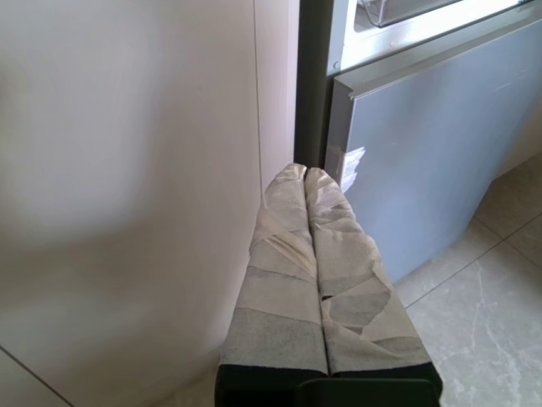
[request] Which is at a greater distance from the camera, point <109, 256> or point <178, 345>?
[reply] The farther one is point <178, 345>.
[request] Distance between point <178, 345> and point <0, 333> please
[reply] Roughly 37.4 centimeters in a straight line.
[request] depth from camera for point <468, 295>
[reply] The camera is 119.4 centimeters from point <468, 295>.
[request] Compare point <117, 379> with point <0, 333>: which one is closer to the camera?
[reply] Point <0, 333> is nearer.
